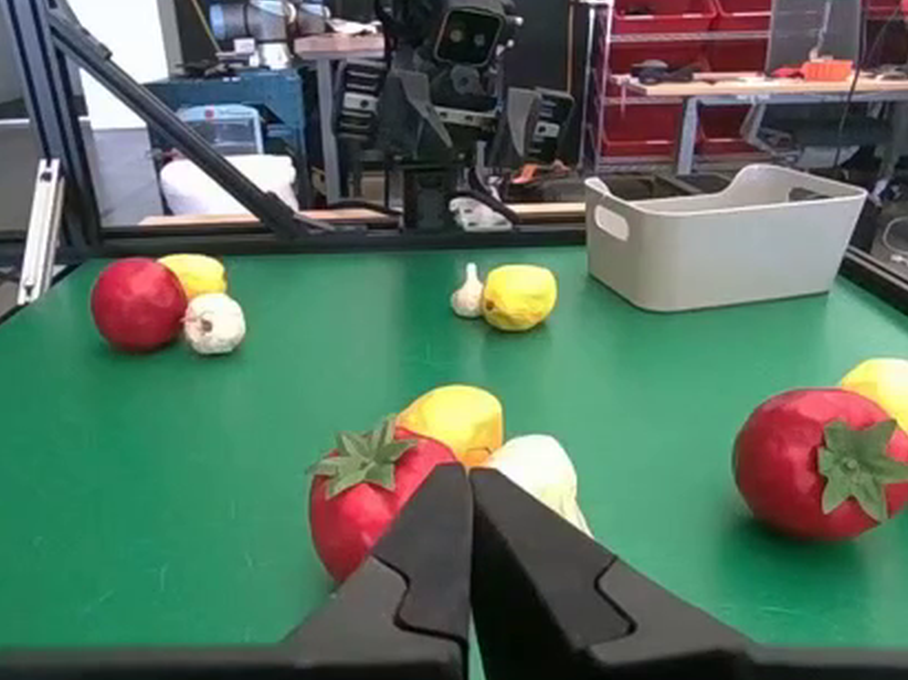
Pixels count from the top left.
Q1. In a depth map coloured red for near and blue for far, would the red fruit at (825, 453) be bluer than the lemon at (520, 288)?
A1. no

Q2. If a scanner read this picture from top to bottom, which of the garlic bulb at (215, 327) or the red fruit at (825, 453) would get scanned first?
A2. the garlic bulb

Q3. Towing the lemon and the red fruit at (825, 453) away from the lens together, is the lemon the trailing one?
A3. no

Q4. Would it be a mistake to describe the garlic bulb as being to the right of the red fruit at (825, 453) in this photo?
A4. yes

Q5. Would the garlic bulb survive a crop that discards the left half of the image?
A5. no

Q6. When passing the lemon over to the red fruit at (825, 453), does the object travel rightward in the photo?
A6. yes

